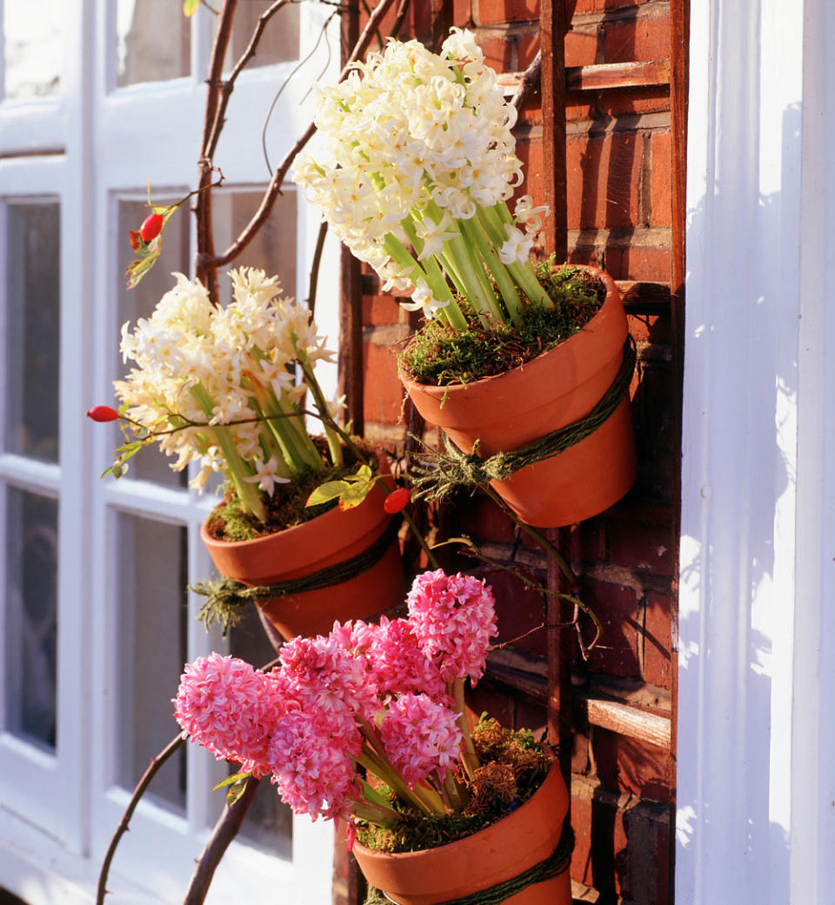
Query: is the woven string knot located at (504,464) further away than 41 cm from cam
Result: yes
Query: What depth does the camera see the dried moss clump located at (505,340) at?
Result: about 99.3 cm
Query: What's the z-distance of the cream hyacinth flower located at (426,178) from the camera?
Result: about 96.0 cm
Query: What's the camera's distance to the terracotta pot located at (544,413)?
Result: about 98.5 cm
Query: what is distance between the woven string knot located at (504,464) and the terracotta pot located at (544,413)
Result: about 4.3 cm
